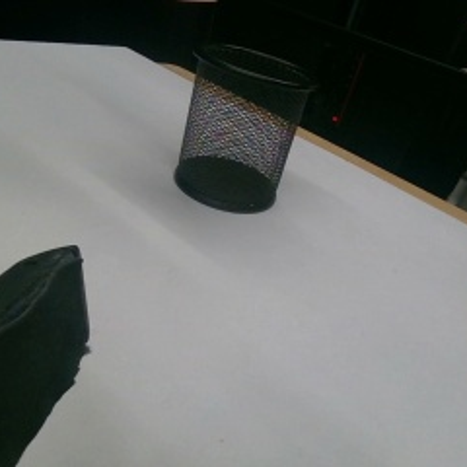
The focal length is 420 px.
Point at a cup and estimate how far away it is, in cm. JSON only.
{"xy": [253, 88], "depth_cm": 26.5}
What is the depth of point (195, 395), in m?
0.176
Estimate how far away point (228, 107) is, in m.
0.275
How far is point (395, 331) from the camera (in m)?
0.248
